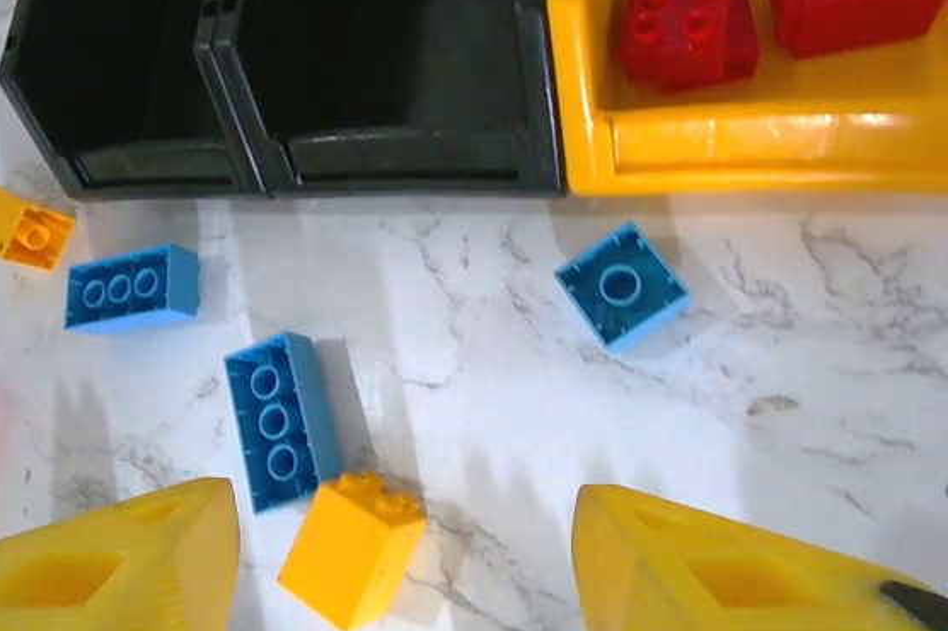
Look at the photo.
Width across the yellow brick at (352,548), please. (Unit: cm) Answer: Roughly 4.2 cm.
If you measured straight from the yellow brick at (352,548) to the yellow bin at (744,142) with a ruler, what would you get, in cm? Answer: Roughly 17.9 cm.
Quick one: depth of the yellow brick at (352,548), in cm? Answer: Roughly 22.4 cm.
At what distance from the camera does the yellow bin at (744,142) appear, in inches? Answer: Roughly 7.7 in.
